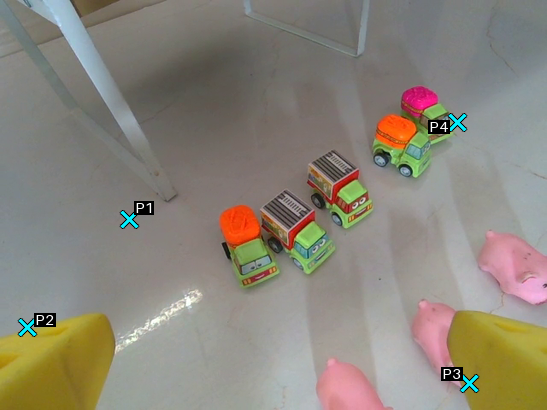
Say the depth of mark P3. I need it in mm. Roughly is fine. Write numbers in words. Eighty-five millimetres
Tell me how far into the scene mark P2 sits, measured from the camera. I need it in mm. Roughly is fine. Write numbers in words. Two hundred thirty-six millimetres
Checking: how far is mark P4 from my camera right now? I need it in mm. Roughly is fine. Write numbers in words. Three hundred seventeen millimetres
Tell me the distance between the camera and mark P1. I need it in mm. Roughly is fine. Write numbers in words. Two hundred eighty-six millimetres
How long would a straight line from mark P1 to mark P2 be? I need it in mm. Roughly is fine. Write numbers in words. One hundred four millimetres
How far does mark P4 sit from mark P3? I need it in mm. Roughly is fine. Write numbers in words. Two hundred ninety-one millimetres
